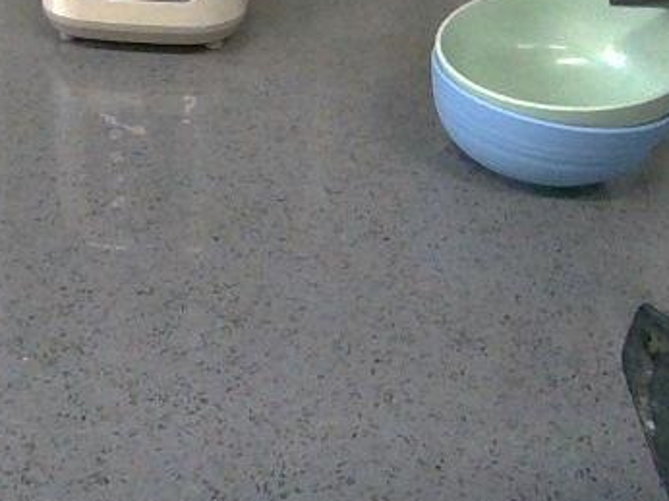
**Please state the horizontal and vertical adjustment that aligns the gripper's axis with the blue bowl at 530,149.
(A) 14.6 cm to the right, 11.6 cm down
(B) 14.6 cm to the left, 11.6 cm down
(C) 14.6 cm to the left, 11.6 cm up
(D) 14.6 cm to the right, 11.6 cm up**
A

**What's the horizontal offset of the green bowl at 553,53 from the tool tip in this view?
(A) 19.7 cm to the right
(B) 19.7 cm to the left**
A

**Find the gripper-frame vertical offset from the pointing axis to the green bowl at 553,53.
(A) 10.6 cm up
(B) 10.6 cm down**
B

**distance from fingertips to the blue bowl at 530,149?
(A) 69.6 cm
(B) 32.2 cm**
B

